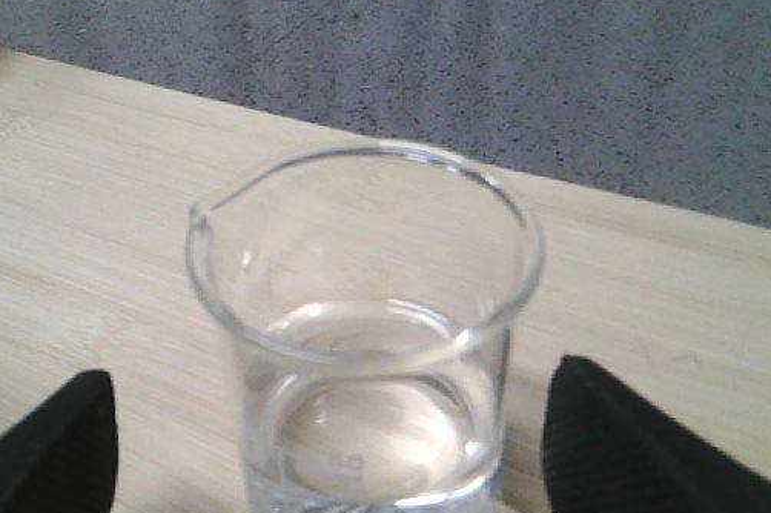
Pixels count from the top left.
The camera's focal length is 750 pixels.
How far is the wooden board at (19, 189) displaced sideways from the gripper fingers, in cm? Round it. 9 centimetres to the left
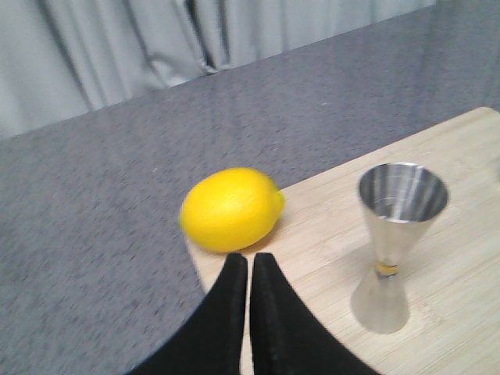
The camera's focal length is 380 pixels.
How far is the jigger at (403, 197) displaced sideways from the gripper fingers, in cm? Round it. 9 centimetres to the right
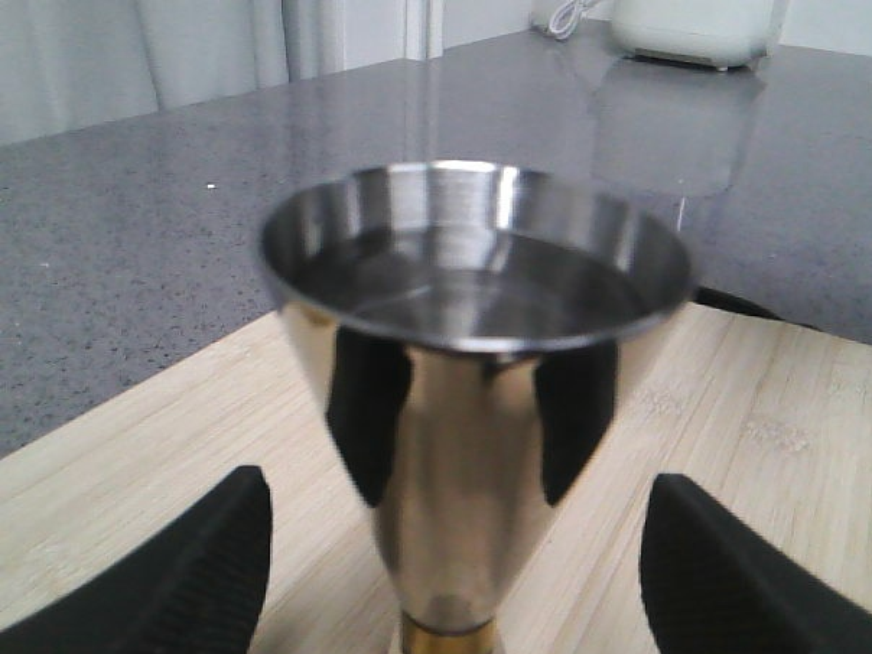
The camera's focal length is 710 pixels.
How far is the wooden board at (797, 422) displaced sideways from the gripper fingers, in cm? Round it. 12 centimetres to the right
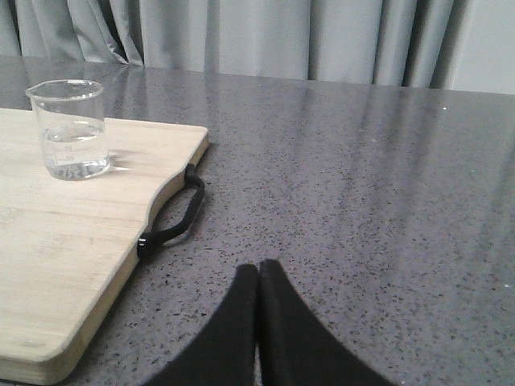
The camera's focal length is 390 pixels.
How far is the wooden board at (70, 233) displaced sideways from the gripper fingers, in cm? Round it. 11 centimetres to the left
